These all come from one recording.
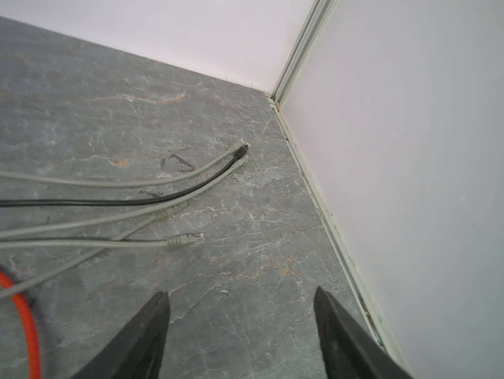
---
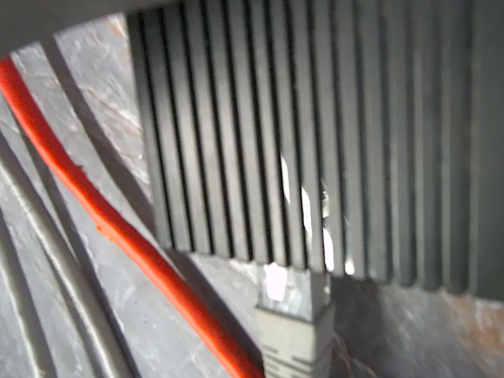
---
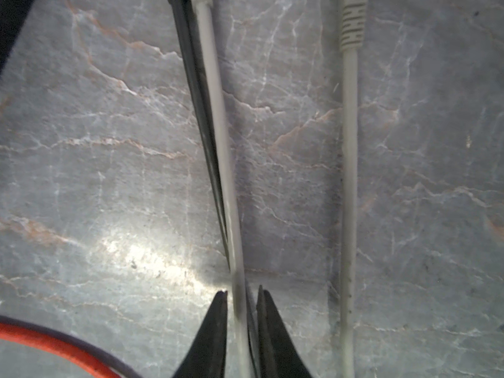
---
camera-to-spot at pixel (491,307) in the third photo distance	12 centimetres
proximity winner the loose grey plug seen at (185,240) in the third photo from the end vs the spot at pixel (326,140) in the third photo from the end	The loose grey plug seen at (185,240) in the third photo from the end
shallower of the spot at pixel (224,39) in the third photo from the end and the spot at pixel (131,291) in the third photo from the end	The spot at pixel (131,291) in the third photo from the end
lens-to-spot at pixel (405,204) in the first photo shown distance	32 centimetres
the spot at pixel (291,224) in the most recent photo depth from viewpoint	11 centimetres
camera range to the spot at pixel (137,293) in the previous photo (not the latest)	13 centimetres
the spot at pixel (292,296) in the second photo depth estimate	8 centimetres
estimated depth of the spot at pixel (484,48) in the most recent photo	10 centimetres
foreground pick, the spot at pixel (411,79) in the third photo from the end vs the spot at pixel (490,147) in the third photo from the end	The spot at pixel (490,147) in the third photo from the end
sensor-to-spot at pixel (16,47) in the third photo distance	9 centimetres
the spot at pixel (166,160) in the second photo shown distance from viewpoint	7 centimetres
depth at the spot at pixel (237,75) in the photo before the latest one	6 centimetres
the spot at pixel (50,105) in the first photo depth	28 centimetres
